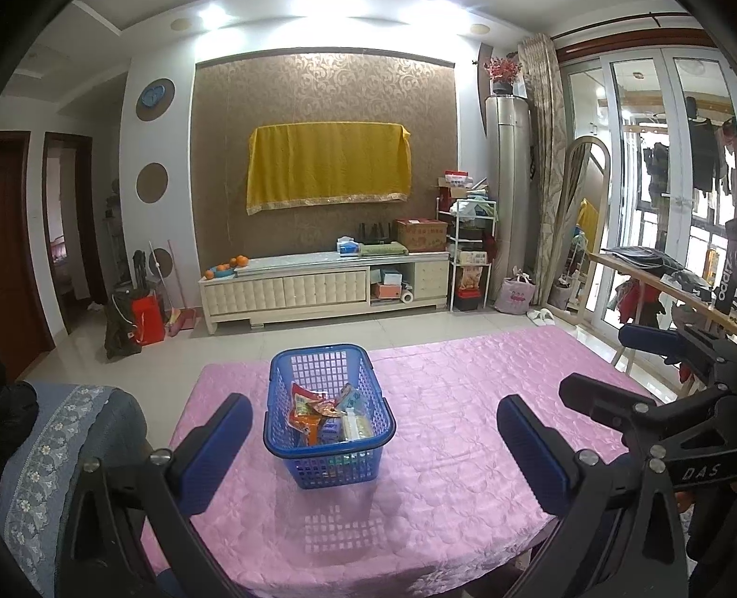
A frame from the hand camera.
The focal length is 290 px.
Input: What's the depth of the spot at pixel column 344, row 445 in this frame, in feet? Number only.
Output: 1.1
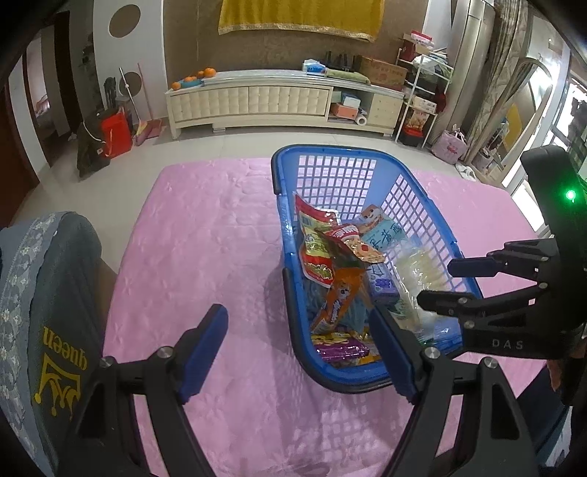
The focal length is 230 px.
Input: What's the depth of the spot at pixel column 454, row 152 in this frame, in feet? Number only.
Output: 4.8
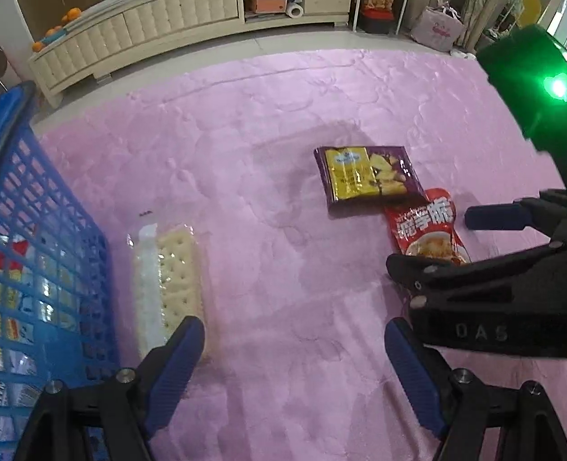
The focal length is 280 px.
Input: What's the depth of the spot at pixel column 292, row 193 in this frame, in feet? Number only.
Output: 0.6
